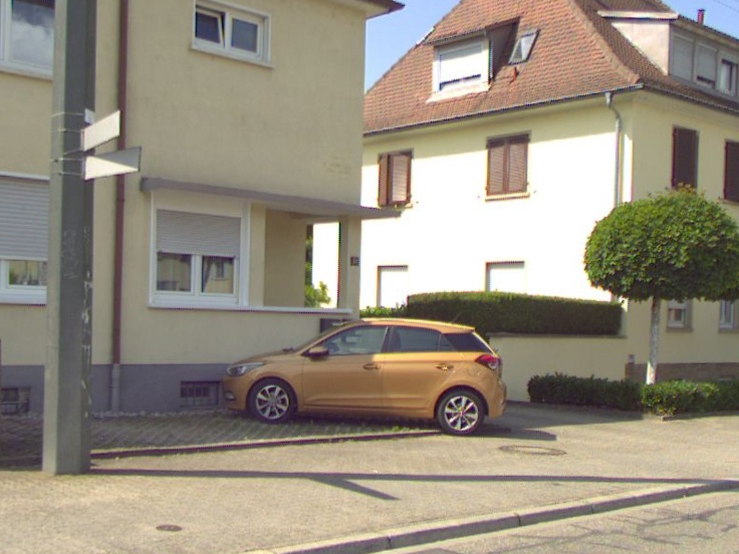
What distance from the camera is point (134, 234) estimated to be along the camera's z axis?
1393 cm

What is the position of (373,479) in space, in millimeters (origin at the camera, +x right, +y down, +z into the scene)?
(19, 1842, 9404)

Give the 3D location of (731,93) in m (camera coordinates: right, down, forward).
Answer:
(9.32, -4.55, 27.64)

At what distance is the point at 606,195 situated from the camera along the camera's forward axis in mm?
23725

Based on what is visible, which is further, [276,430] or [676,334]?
[676,334]

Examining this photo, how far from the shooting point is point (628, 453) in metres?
12.6

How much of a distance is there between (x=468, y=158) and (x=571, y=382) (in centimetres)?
915

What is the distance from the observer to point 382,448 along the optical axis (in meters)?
11.6

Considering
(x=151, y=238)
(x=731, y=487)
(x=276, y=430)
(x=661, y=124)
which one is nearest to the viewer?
(x=731, y=487)

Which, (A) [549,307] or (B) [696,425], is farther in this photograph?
(A) [549,307]

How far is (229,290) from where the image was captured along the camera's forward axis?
15.4 metres

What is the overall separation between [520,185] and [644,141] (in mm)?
3108

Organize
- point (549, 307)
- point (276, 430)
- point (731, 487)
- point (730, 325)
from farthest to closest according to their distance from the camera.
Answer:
point (730, 325) → point (549, 307) → point (276, 430) → point (731, 487)

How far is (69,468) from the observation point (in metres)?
8.77

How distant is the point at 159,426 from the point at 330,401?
8.28ft

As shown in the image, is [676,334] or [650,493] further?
[676,334]

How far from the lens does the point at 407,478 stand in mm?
9654

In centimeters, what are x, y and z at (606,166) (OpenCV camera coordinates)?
(532, -241, 2374)

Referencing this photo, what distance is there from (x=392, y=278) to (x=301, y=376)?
15209 mm

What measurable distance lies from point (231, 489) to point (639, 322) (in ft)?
54.3

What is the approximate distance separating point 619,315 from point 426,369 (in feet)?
34.9

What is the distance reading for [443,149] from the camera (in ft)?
89.4

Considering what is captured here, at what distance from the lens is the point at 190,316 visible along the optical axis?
1461 centimetres
